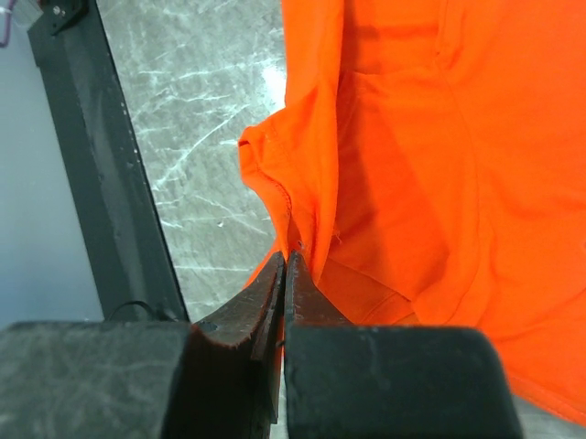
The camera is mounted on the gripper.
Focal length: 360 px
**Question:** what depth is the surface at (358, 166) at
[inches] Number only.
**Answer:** 11.8

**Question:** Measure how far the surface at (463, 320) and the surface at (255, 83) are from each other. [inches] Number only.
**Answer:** 11.0

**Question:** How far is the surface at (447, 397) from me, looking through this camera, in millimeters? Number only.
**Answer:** 30

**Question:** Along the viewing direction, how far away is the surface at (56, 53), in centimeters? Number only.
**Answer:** 48.0

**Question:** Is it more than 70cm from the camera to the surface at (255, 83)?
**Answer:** No

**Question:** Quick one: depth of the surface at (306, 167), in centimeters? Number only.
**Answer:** 21.3

